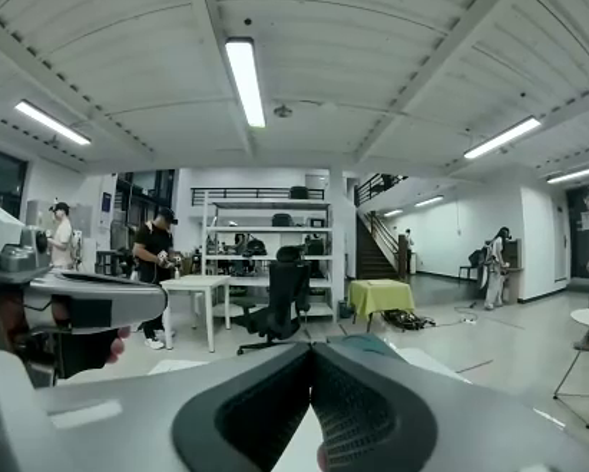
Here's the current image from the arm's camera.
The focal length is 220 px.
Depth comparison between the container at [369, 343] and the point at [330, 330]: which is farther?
Probably the point at [330, 330].

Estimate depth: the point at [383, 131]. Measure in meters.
The point at [383, 131] sits about 2.67 m away.

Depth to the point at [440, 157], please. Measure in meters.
I'd say 3.50 m.

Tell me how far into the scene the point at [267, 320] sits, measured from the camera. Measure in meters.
The point at [267, 320] sits about 1.84 m away.

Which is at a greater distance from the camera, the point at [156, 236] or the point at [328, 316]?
The point at [328, 316].

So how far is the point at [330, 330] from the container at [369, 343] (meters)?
roughly 2.52 m

